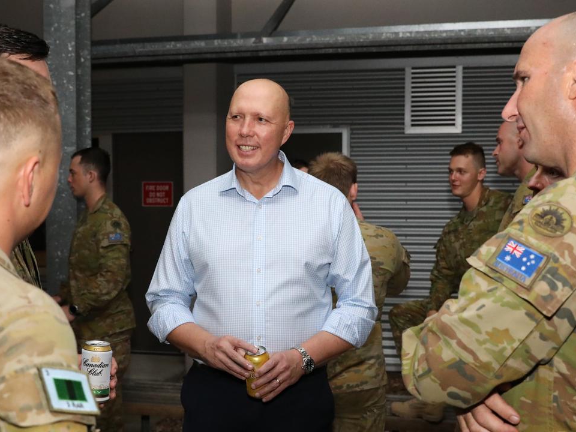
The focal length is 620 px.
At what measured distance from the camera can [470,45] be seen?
12.3 ft

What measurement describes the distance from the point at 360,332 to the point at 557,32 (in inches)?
50.9

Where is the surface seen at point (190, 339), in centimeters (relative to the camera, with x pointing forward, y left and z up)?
(223, 35, -44)

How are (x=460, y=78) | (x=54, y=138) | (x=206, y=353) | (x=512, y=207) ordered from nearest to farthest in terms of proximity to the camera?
(x=54, y=138)
(x=206, y=353)
(x=512, y=207)
(x=460, y=78)

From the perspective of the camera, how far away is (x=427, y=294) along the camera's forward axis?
6076mm

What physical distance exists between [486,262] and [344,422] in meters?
2.25

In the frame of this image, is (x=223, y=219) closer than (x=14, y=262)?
No

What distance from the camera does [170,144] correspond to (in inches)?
268

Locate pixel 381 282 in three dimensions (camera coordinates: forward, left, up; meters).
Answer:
(3.33, -0.50, -0.35)

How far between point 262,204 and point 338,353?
2.06ft

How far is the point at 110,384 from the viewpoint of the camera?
65.1 inches

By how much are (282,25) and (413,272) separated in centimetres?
277

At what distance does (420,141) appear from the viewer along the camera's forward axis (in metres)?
6.09

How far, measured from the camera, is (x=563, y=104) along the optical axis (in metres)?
1.37

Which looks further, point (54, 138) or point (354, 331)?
point (354, 331)

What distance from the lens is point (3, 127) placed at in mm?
1016

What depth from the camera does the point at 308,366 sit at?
2.19 m

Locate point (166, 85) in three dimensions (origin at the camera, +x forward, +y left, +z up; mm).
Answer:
(6546, 1286, 1381)

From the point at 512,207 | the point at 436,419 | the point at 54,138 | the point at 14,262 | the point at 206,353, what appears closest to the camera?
the point at 54,138

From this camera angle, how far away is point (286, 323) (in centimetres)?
228

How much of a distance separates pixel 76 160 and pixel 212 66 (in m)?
2.31

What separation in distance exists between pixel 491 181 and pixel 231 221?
4.30 meters
